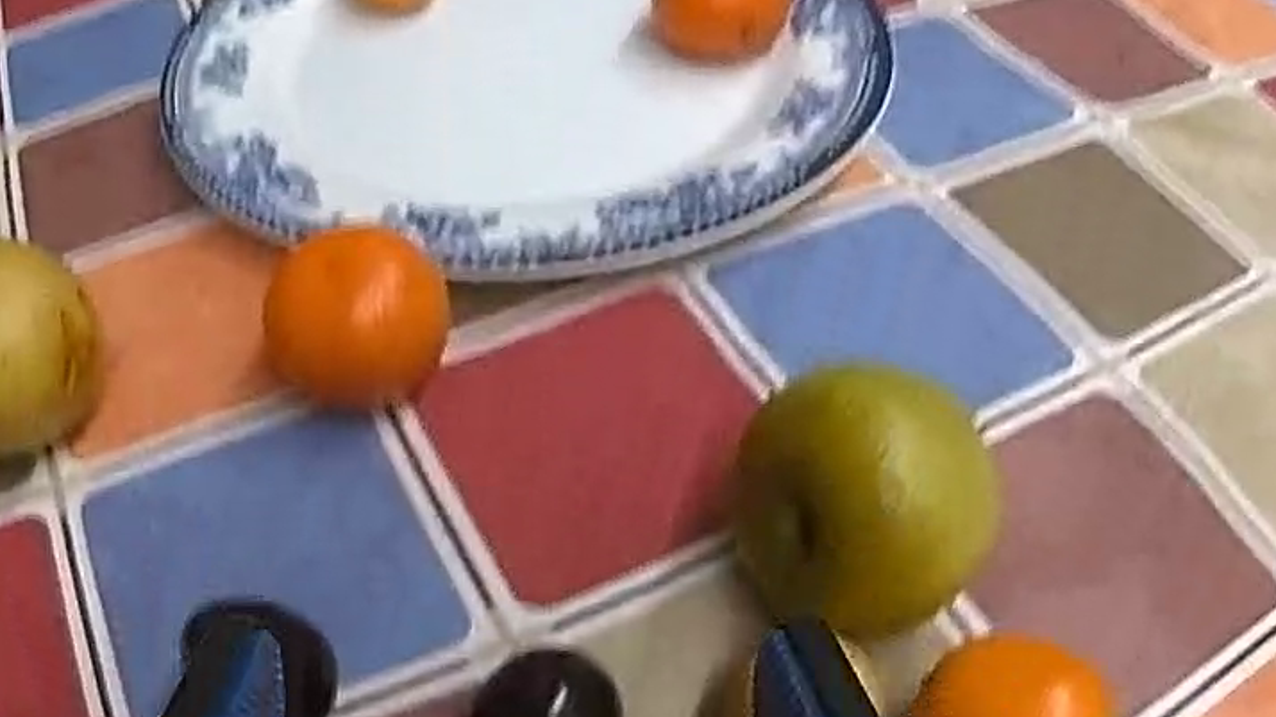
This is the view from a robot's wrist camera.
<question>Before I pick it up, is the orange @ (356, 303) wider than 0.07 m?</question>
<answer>no</answer>
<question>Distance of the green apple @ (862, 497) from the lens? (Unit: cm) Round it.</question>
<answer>17 cm</answer>
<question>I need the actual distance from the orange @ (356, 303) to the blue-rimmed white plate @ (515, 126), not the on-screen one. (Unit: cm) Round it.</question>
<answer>10 cm</answer>
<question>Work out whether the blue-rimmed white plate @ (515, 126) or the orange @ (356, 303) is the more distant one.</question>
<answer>the blue-rimmed white plate</answer>
